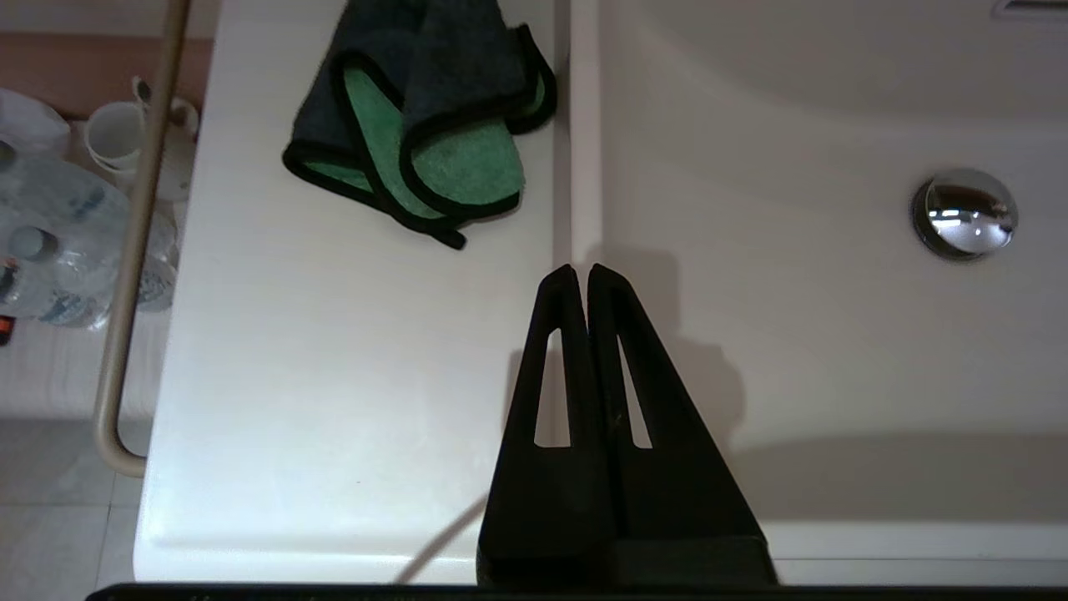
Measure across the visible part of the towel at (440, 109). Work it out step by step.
True size ≈ 11.3 cm
Edges: (325, 57), (513, 142)
Apparent size = √((513 − 325)² + (142 − 57)²) = 206 px
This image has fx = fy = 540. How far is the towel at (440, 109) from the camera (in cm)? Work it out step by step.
Distance from the camera = focal length × true size / apparent size = 540 × 11.3 / 206 = 29.6 cm
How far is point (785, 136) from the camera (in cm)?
40.1
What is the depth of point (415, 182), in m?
0.296
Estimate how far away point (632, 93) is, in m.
0.358
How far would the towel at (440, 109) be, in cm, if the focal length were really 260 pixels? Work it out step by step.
Distance from the camera = focal length × true size / apparent size = 260 × 11.3 / 206 = 14.3 cm
